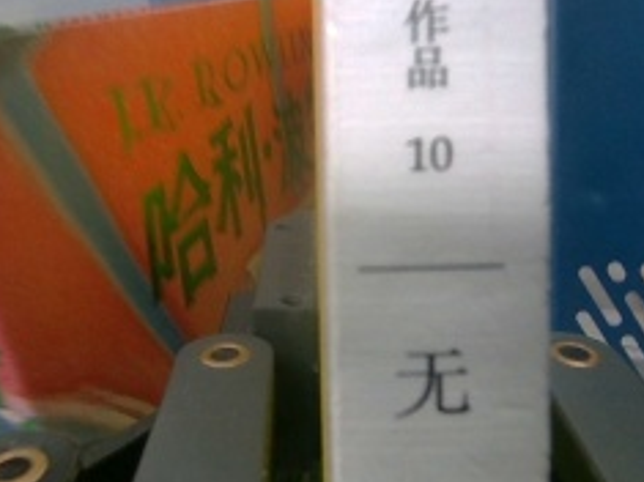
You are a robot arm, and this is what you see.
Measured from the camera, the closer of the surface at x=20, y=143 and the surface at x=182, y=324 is the surface at x=20, y=143.
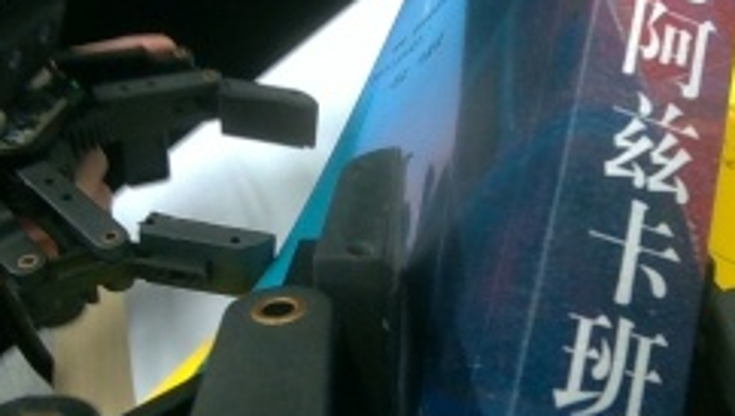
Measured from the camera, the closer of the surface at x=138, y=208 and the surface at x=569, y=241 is the surface at x=569, y=241.
